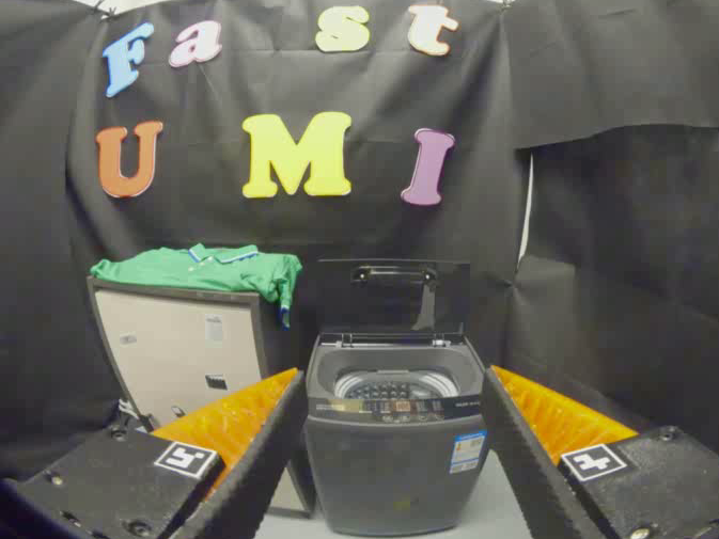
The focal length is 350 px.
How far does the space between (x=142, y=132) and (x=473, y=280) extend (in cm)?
138.3

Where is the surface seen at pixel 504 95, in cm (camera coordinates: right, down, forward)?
(49.5, -70.2, 100.9)

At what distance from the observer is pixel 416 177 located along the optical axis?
1141 millimetres

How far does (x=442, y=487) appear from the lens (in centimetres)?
66.2

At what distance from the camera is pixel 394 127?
1063 millimetres

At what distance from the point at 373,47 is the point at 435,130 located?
0.416 m

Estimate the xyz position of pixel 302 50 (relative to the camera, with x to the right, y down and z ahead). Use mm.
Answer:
(-222, -850, 969)

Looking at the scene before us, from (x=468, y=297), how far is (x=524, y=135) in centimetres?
64.4

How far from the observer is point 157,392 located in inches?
24.73

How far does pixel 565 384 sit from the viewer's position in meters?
0.891

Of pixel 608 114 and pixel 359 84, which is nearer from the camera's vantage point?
pixel 608 114

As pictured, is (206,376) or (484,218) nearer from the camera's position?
(206,376)

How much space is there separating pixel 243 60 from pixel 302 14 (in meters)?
0.294

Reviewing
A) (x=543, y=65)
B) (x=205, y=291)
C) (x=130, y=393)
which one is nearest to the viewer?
(x=205, y=291)

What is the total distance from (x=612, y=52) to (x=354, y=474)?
127.7cm

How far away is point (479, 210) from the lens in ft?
3.810

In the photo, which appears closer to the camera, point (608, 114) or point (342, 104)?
point (608, 114)

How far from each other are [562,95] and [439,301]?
0.749 m

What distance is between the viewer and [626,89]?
0.510 meters

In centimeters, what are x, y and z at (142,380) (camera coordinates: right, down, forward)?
(-47.9, 28.0, 62.1)

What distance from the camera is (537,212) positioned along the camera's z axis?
3.372 ft

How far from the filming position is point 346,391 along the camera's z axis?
2.683 ft

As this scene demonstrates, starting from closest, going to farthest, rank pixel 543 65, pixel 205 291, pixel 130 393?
1. pixel 205 291
2. pixel 130 393
3. pixel 543 65
